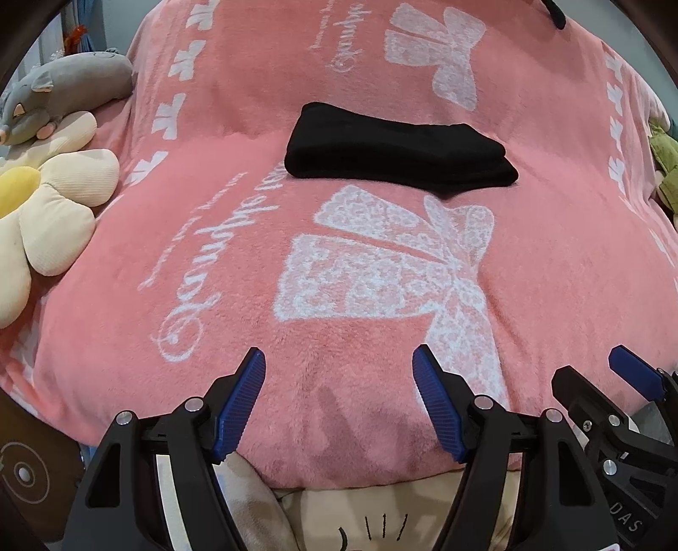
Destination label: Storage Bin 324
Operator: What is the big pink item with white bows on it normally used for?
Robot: It is normally used to keep someone warm or to cover furniture.
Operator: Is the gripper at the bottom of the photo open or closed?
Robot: The gripper is open, with a wide gap between its fingers.
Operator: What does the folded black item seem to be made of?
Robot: Soft fabric
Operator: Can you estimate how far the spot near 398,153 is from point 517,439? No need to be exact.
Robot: 317 millimeters.
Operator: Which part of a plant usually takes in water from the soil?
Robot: The roots
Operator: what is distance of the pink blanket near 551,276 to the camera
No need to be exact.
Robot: 213 millimeters.
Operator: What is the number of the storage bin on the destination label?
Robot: 324
